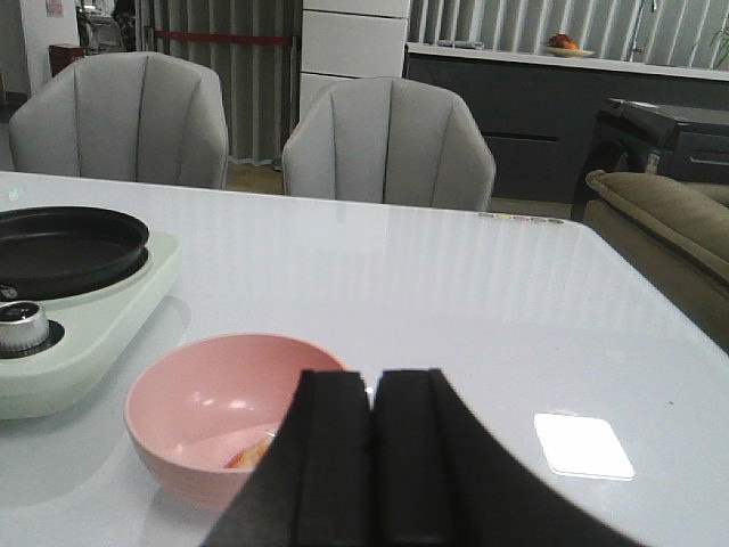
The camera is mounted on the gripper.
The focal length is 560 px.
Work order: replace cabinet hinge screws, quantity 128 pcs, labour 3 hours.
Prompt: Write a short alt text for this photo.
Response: Robot gripper over a white dining table

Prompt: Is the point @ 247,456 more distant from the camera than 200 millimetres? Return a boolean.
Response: true

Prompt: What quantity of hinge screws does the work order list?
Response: 128 pcs

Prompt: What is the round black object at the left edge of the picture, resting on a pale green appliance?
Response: A black pan

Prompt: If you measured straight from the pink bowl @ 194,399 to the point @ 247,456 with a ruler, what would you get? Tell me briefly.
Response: ~60 millimetres

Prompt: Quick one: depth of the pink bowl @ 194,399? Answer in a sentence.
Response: The depth is 378 millimetres.

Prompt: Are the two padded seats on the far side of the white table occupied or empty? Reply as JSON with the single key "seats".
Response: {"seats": "empty"}

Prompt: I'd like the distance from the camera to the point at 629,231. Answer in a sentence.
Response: I'd estimate 1426 millimetres.

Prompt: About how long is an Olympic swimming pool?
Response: An Olympic swimming pool is 50 metres long.

